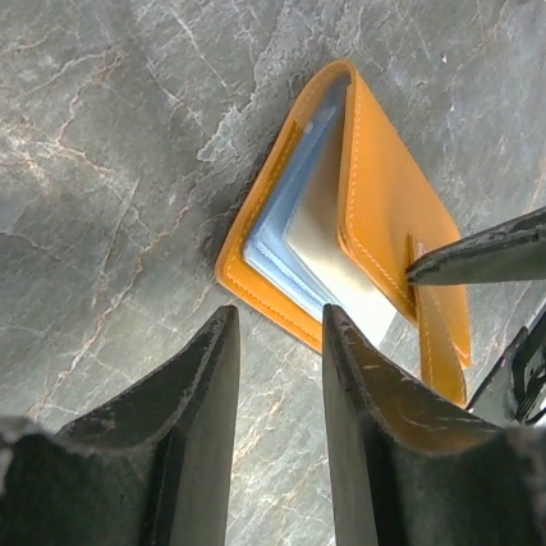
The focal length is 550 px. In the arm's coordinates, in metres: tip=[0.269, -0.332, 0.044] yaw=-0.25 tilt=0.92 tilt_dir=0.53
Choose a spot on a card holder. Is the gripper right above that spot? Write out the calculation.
Card holder: pixel (287, 267)
Where the gripper would land: (202, 283)
Offset right in the image ≈ 0.021 m
Offset up in the image ≈ 0.004 m
Image right, in the arm's axes = (cos(yaw), sin(yaw)) = (cos(-0.25), sin(-0.25)) = (0.969, -0.247)
Image up, in the arm's axes = (-sin(yaw), cos(yaw)) = (0.247, 0.969)
Move = offset right * image right + offset up * image up = 0.021 * (0.969, -0.247) + 0.004 * (0.247, 0.969) = (0.021, -0.001) m
Target = tip + move = (0.269, -0.332) + (0.021, -0.001) = (0.290, -0.333) m
Length of the move = sqrt(0.021^2 + (-0.001)^2) = 0.021 m
Lined up (within 0.02 m)? 0.021 >= 0.02, so no
